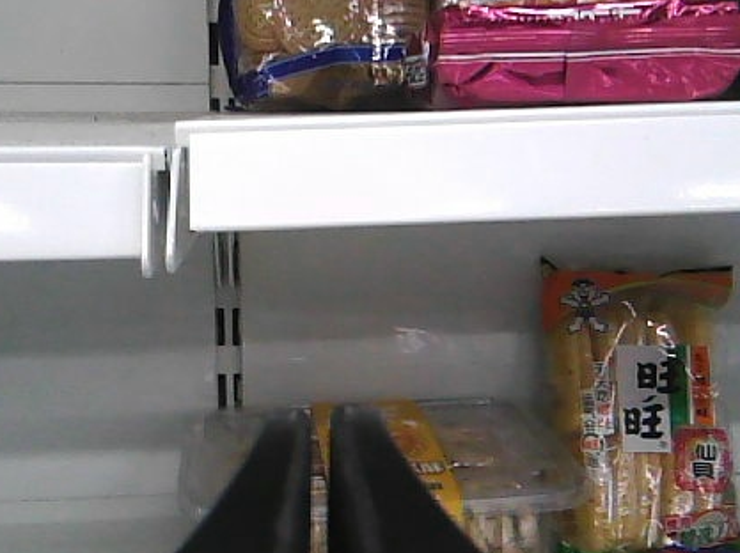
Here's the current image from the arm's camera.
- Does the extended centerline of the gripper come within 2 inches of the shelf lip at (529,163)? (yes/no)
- No
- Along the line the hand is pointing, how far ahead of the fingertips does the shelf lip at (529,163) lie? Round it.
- 6 inches
